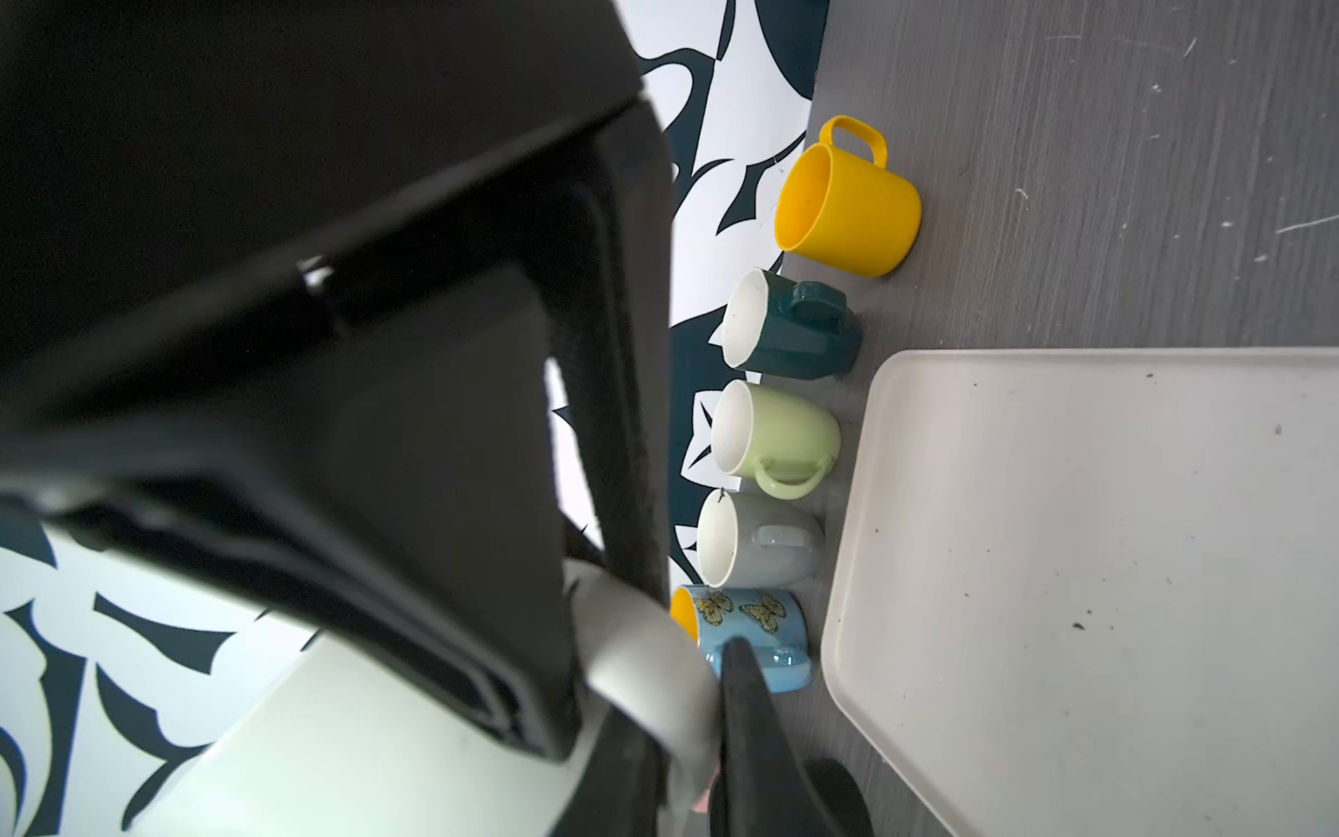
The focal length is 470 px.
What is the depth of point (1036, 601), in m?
0.265
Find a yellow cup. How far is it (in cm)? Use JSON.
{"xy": [848, 206], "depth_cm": 36.6}
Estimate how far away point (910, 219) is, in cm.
39.0
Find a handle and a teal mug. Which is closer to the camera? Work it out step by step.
Handle: pixel (653, 674), depth ~ 7.4 cm
Teal mug: pixel (790, 340), depth ~ 40.1 cm
Comparison: 7.4 < 40.1
Closer to the camera: handle
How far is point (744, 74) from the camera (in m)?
0.628
